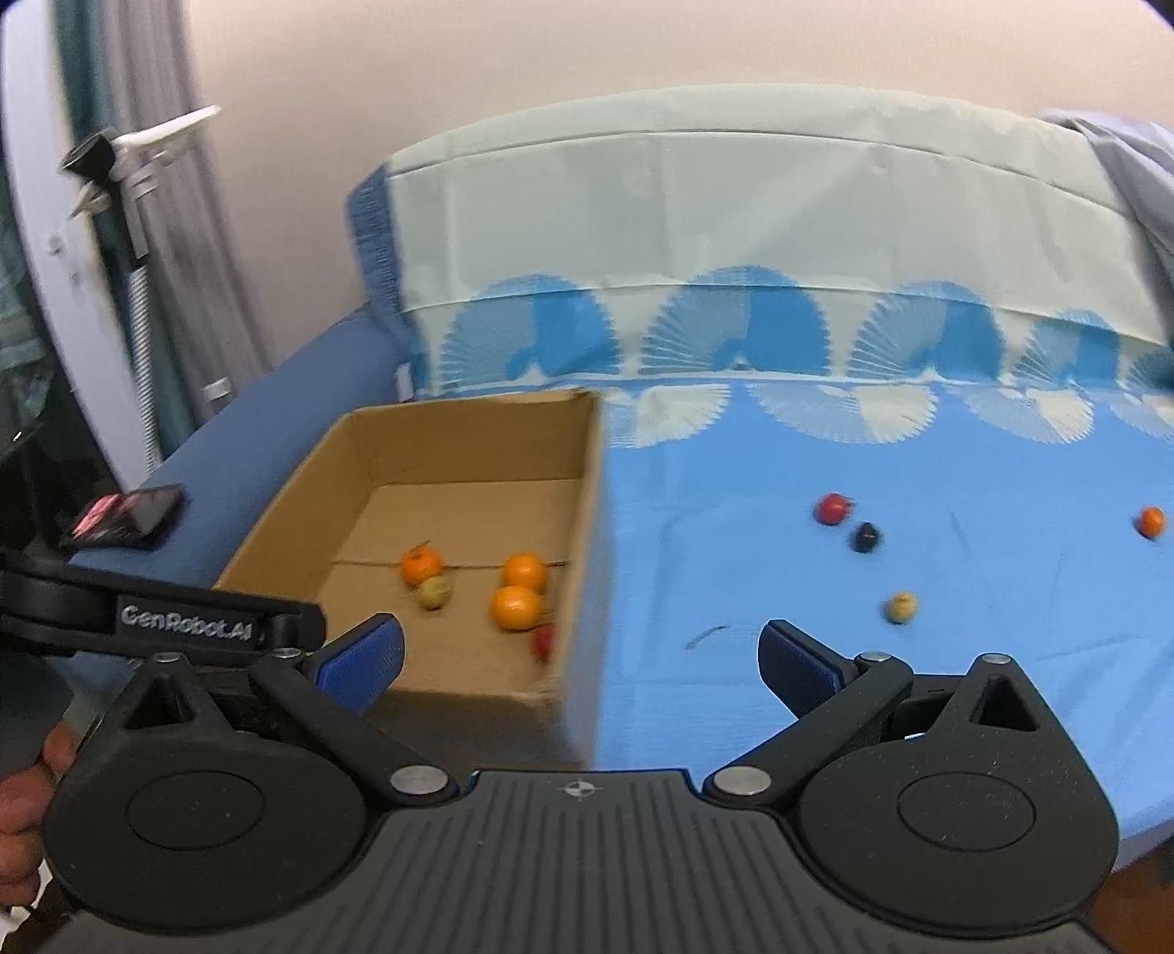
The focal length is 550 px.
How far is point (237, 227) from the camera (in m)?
0.925
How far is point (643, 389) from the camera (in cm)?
76.5
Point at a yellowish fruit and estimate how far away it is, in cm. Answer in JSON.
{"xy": [434, 591], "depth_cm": 46.1}
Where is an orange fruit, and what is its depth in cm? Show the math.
Location: (523, 568)
Edge pixels: (503, 565), (547, 575)
Apparent size = √((547 - 503)² + (575 - 565)²) = 45 px
Real size ≈ 3.8 cm
Distance from the camera = focal length × real size / apparent size = 550 × 3.8 / 45 = 46.4 cm
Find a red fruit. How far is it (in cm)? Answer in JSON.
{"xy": [833, 508], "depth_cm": 50.5}
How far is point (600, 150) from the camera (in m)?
0.643
